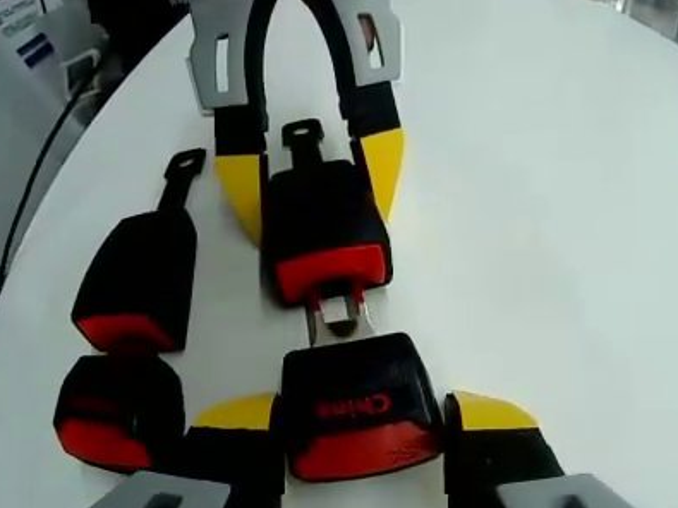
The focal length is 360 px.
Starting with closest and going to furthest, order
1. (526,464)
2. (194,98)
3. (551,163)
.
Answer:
(526,464), (551,163), (194,98)

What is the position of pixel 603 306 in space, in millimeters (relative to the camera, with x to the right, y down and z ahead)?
(128, 27, 142)

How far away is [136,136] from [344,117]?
0.760 ft

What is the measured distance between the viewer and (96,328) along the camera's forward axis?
128 millimetres

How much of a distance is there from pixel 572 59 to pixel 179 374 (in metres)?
0.533

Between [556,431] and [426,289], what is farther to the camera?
[426,289]

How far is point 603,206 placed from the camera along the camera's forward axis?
184 millimetres

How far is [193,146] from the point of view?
0.258 metres

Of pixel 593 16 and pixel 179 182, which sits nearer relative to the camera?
pixel 179 182

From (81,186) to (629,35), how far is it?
0.970 m

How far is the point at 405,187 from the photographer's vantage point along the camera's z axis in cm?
20.5

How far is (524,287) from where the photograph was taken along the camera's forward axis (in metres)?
0.155

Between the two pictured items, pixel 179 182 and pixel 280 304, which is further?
pixel 179 182

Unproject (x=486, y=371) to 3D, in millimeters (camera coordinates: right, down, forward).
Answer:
(59, 47, 131)

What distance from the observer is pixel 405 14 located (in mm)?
474

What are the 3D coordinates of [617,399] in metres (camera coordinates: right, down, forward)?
(0.117, 0.064, 0.112)

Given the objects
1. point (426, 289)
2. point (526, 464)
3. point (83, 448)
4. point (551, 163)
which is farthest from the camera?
point (551, 163)

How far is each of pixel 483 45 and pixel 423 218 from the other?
1.080 ft

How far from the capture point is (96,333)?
0.129 meters

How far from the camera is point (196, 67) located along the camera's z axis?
140mm

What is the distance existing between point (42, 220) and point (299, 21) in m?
0.475

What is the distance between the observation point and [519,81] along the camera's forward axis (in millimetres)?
303

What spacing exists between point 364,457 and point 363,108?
0.141 m
